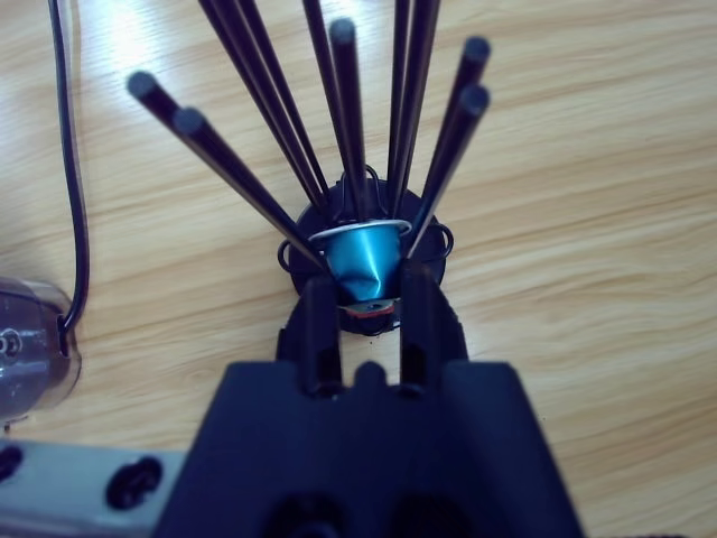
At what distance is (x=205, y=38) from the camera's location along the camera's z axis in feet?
0.857

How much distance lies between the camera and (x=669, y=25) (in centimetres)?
25.7

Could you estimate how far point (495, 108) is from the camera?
0.251 metres

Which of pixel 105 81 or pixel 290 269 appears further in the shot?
pixel 105 81

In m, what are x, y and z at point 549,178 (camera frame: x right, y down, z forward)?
(0.134, -0.078, 0.244)

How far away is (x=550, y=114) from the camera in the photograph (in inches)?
9.82

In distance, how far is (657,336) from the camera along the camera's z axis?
0.230 meters

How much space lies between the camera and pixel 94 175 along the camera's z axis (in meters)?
0.250

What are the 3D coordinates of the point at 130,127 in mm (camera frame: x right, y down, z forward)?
(-183, -122, 254)

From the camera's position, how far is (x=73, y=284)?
241 mm

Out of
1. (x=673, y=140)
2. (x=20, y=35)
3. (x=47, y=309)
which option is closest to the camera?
(x=47, y=309)

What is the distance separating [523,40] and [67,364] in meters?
0.411

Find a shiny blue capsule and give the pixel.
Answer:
(362,259)

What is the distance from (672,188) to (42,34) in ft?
1.728

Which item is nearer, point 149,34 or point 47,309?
point 47,309

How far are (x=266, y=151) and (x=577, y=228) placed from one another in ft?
0.772

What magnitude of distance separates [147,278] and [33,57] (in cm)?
22.6

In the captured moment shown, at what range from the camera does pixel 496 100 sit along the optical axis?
252 mm
